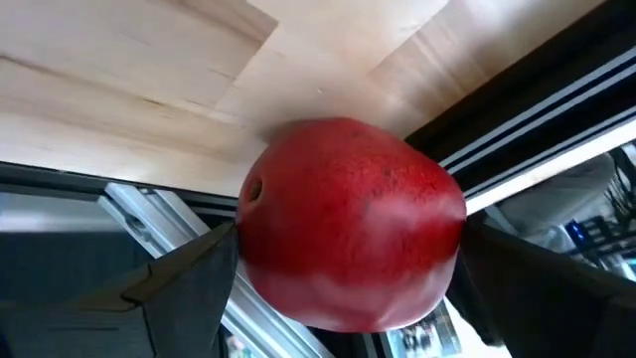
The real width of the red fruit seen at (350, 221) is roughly 7.4 centimetres.
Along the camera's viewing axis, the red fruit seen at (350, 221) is 9.4 centimetres out.
